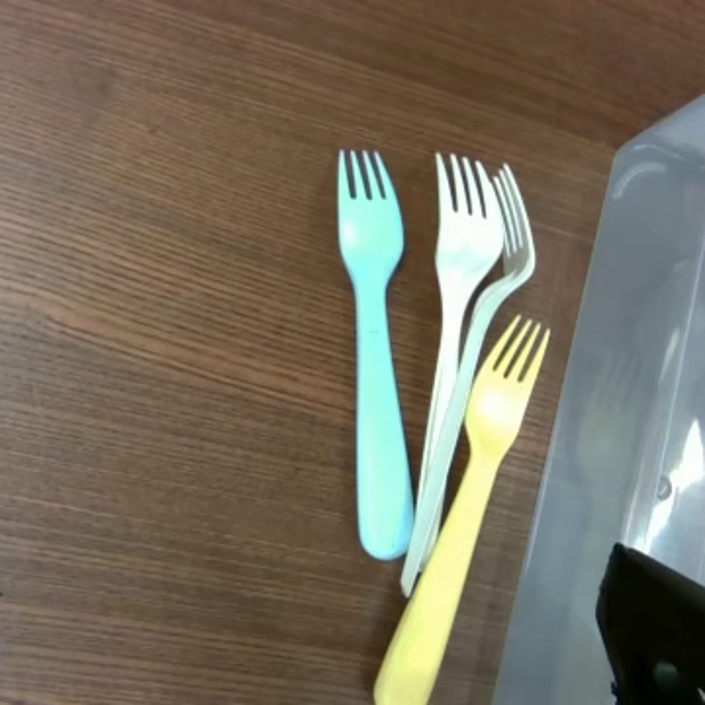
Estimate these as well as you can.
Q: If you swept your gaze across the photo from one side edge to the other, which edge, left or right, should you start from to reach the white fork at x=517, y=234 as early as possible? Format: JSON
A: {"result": "right"}
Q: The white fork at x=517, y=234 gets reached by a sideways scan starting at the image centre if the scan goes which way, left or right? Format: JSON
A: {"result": "right"}
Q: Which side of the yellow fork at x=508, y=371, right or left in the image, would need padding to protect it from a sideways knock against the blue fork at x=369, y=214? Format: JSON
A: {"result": "left"}
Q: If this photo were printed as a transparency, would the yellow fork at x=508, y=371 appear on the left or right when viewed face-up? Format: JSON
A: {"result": "right"}
